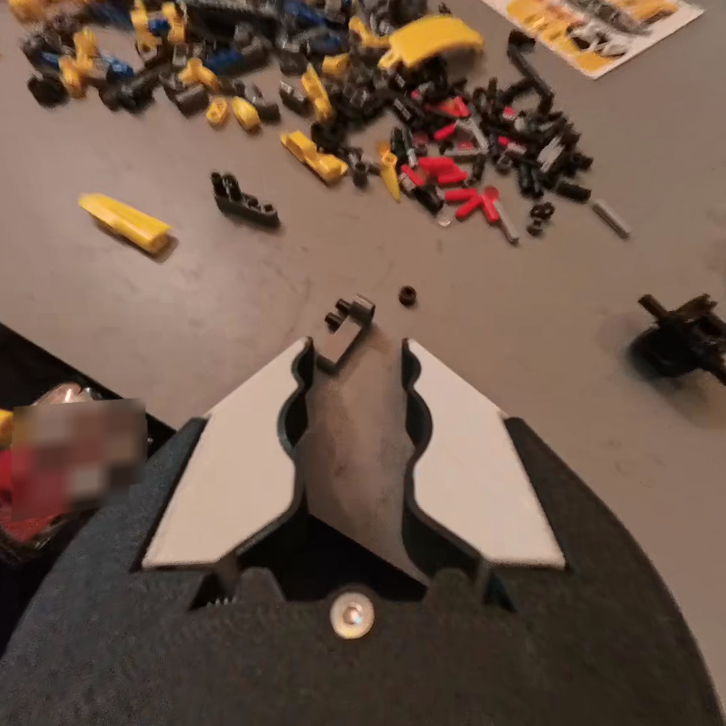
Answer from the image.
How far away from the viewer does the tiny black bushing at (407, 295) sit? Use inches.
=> 6.6 in
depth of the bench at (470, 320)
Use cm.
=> 16.7 cm
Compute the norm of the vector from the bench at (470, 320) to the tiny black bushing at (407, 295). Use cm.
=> 3.0 cm
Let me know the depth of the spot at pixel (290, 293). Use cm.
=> 16.5 cm
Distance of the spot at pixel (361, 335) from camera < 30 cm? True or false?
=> true
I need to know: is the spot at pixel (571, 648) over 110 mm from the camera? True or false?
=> false
